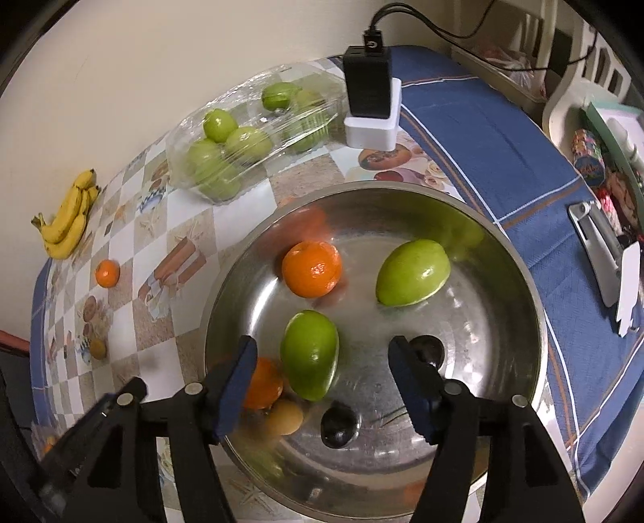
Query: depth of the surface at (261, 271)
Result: 17.9 centimeters
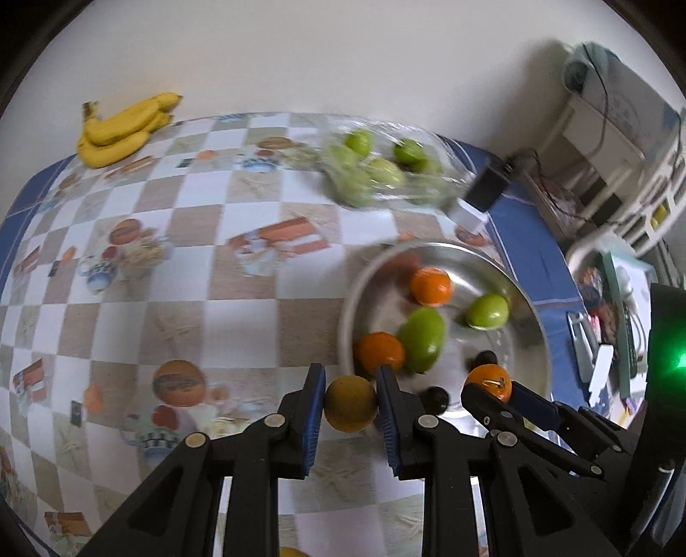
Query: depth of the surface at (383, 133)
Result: 31.1 centimeters
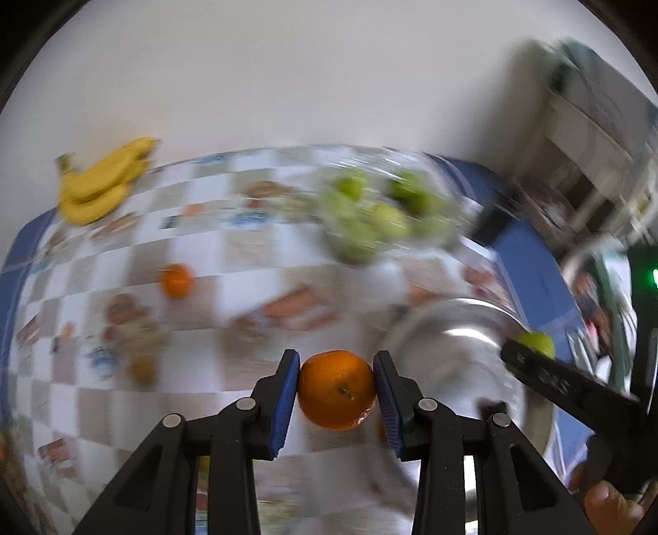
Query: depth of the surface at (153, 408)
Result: 17.2 centimeters
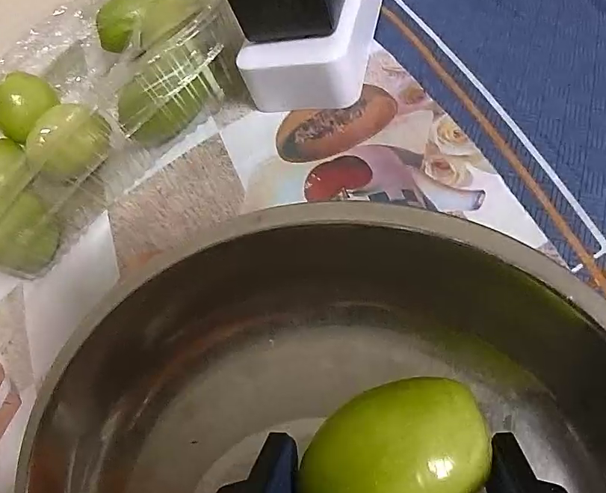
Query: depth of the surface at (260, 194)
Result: 18.4 centimeters
